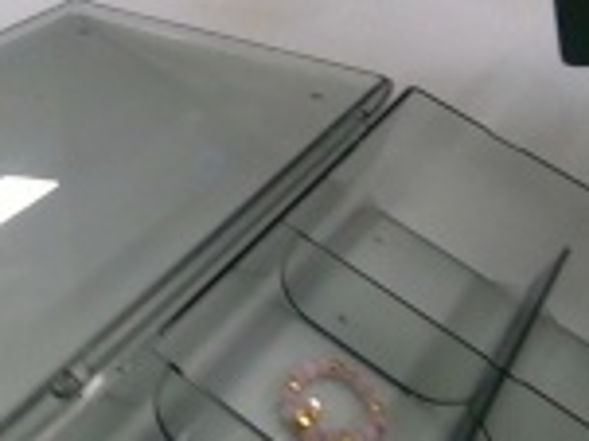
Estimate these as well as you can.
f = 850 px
Compute the depth of the point at (232, 44) in camera coordinates. In mm, please. A rough figure will do. Format: JSON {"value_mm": 330}
In this image, which is closer: the point at (411, 142) or the point at (528, 80)? Format: JSON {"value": "point at (411, 142)"}
The point at (462, 111) and the point at (142, 99): which one is nearer to the camera? Format: JSON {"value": "point at (142, 99)"}
